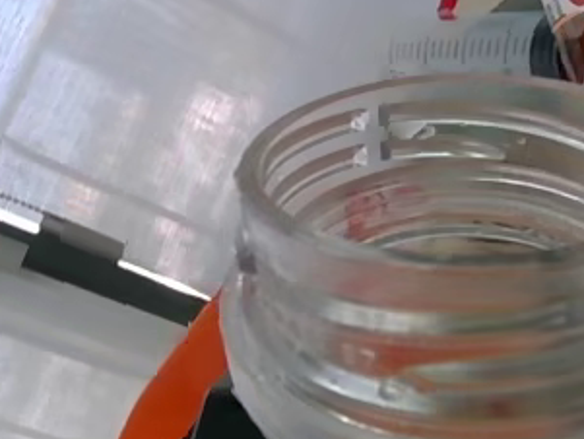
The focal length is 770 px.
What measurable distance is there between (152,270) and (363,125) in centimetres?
63.2

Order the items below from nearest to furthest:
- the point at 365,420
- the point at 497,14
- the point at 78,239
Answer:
the point at 365,420 < the point at 497,14 < the point at 78,239

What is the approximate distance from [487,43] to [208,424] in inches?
14.66

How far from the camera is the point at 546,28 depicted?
1.227 feet

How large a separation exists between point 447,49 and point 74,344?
413 mm

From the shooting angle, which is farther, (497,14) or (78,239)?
(78,239)

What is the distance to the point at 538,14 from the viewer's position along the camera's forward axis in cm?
39.1

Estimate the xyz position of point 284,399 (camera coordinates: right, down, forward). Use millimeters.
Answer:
(-1, 15, 63)

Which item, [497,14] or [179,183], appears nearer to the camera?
[497,14]

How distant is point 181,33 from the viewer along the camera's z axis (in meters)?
0.75

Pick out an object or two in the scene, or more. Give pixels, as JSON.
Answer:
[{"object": "open-necked juice bottle", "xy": [476, 377]}]

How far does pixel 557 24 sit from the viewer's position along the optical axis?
1.152 ft

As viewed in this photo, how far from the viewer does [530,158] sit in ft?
0.25

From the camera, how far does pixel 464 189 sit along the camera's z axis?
0.258 feet

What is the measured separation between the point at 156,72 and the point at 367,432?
70.4cm

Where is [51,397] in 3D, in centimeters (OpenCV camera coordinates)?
(-19.9, 14.8, 64.9)

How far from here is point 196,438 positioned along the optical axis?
0.228 ft

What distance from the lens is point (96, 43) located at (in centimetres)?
72.4
